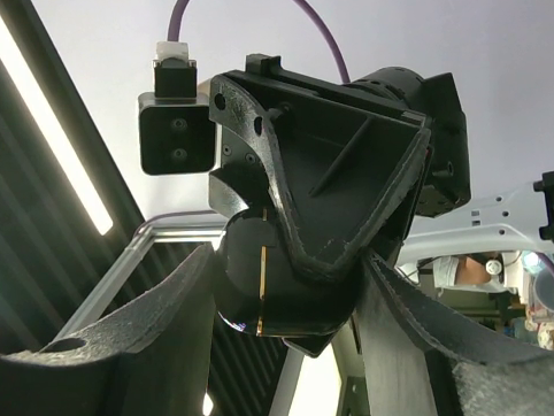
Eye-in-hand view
Report the depth value at the spot at pixel 291,5. [centimeters]
=> 68.0 cm
Please report the distance between the lens and the spot at pixel 398,291. [centimeters]
=> 10.1 cm
Could you estimate how far the spot at pixel 92,272 is from the camera in centimeters?
=> 245.2 cm
What is the depth value of the spot at pixel 221,415 in centimeters?
=> 347.9 cm
Out of the spot at pixel 236,246 and the spot at pixel 83,46, which is closer in?
=> the spot at pixel 236,246
Length of the straight line joining the spot at pixel 398,291 and the spot at pixel 32,314 in centimeters?
=> 242.5 cm
What distance separates the spot at pixel 221,415 from the spot at pixel 92,272 in centimeters?
=> 169.8 cm
